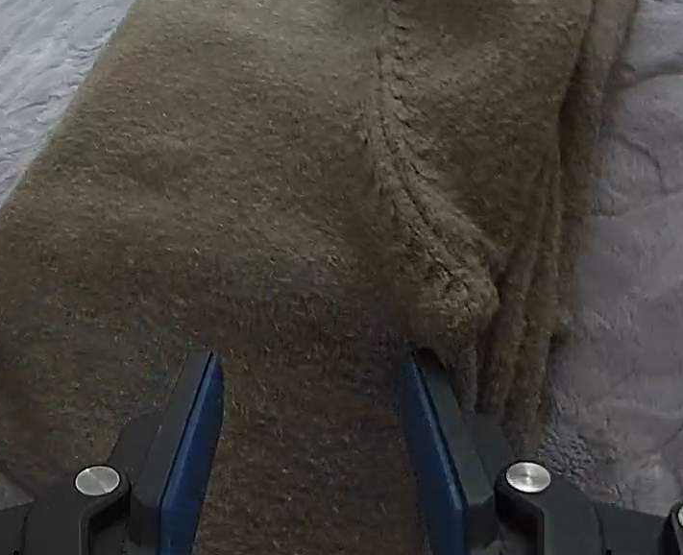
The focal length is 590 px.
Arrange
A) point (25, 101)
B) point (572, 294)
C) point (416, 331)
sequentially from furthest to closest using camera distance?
1. point (25, 101)
2. point (572, 294)
3. point (416, 331)

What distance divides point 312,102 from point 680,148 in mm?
107

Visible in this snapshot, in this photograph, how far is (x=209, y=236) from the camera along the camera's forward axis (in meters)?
0.15

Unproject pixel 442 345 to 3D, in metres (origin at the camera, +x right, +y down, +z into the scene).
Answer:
(0.020, 0.014, 0.116)

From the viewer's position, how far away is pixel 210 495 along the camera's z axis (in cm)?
13.0

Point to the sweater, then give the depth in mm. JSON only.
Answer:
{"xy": [304, 141], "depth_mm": 149}

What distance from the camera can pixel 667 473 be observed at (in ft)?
0.38

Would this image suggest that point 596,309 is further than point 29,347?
No

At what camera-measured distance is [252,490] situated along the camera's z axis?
0.421ft

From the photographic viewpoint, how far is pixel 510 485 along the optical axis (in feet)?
0.26

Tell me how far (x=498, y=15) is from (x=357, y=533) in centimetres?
13.1

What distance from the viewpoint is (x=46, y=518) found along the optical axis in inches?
2.68

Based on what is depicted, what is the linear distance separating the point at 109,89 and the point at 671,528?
0.664ft

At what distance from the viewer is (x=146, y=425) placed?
9.2 cm

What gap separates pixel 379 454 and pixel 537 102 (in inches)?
3.52

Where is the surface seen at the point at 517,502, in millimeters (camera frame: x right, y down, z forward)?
(24, 31, 76)

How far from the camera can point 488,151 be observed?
0.431 feet
